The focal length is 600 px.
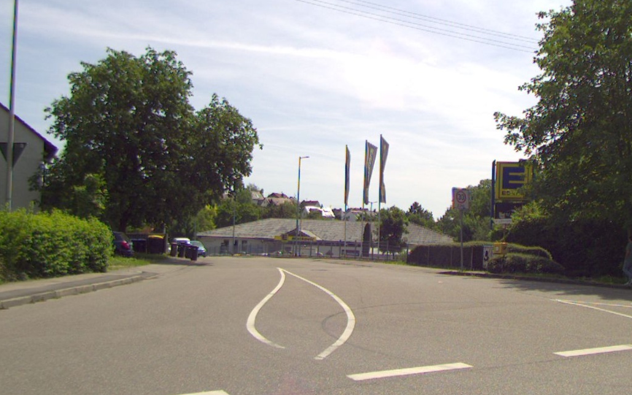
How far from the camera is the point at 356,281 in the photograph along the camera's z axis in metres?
17.4

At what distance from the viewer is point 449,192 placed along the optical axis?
1005 inches

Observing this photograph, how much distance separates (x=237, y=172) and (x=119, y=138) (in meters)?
7.01

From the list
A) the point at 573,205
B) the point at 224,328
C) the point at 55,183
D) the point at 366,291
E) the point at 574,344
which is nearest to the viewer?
the point at 574,344

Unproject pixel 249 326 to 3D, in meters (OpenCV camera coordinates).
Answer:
(-1.00, 1.90, 9.23)

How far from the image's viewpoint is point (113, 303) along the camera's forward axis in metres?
12.0

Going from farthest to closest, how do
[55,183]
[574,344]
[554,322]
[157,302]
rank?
[55,183] > [157,302] > [554,322] > [574,344]

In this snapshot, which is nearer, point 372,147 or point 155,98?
point 155,98

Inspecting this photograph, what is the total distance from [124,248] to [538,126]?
1966 centimetres

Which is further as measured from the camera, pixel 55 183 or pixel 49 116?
pixel 49 116

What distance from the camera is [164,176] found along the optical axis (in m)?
33.6

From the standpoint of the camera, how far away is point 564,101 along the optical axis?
21.8 m

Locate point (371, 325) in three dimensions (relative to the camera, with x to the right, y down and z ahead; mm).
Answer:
(883, 1962, 9460)

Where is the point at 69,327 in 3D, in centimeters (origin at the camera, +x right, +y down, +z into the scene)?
(-364, 186, 917)

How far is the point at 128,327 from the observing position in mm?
9154

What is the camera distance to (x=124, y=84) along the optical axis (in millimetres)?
33339

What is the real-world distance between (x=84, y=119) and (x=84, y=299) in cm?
2284

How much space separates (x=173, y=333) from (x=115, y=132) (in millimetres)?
29952

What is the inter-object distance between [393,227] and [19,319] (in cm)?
5412

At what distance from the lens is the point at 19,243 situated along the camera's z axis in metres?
16.4

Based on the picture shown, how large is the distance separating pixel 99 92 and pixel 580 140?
24931mm

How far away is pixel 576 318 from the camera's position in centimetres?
1051
